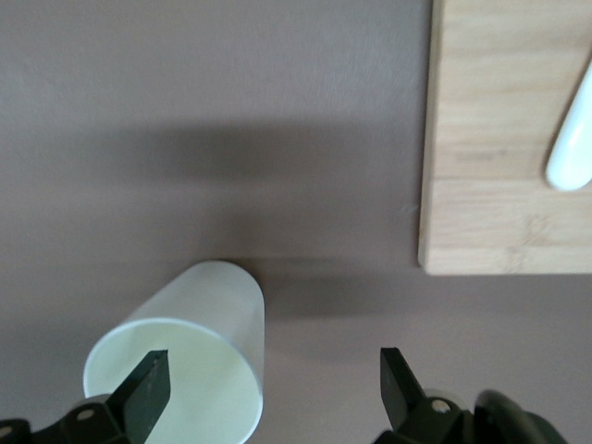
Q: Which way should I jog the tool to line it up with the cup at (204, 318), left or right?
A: Left
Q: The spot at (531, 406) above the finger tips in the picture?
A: No
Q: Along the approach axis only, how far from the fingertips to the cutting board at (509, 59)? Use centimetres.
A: 1.7 cm
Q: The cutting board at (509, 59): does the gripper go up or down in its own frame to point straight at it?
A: Up
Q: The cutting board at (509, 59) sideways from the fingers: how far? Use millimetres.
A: Right: 110 mm
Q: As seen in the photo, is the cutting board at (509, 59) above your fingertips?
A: Yes
